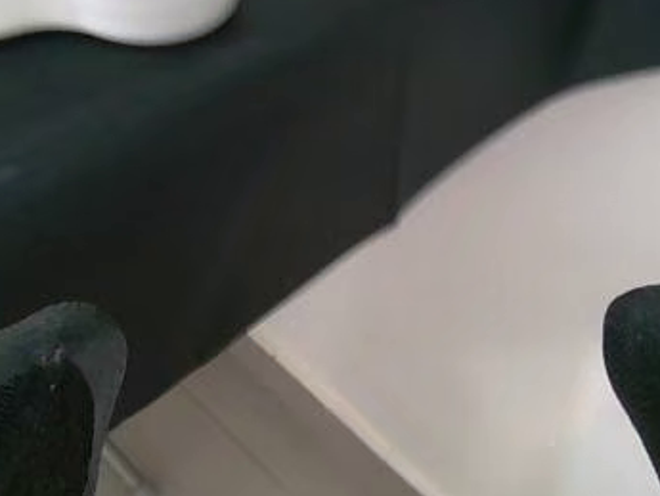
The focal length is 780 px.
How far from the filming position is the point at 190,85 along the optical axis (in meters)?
0.252

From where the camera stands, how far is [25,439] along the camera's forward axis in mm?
73

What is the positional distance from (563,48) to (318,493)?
646 millimetres

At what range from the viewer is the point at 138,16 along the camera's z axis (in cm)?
24.8

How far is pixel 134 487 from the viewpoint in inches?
35.58

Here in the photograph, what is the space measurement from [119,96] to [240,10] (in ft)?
0.193

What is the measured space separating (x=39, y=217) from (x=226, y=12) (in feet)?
0.318

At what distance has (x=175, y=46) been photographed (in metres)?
0.259

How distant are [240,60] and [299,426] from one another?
70.1 centimetres

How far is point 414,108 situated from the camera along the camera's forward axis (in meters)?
0.348

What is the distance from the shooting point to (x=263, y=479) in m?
0.939

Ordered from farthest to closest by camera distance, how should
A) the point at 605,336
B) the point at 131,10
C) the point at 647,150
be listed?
the point at 647,150
the point at 131,10
the point at 605,336

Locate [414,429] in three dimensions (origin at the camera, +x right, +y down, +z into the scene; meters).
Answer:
(0.085, 0.182, 0.794)

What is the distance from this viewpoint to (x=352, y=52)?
0.976ft

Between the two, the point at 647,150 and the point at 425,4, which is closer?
the point at 425,4

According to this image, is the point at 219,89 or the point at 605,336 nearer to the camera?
the point at 605,336

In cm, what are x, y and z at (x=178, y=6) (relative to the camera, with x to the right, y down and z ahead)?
(-4.8, -7.7, 24.9)

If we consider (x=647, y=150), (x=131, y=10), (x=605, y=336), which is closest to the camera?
(x=605, y=336)

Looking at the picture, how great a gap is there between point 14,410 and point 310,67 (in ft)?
0.744

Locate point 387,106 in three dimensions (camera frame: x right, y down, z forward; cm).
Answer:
(2.5, -6.0, 33.1)

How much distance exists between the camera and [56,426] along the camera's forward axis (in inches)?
3.10

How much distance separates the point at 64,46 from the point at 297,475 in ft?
2.502

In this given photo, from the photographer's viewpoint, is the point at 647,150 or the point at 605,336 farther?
the point at 647,150
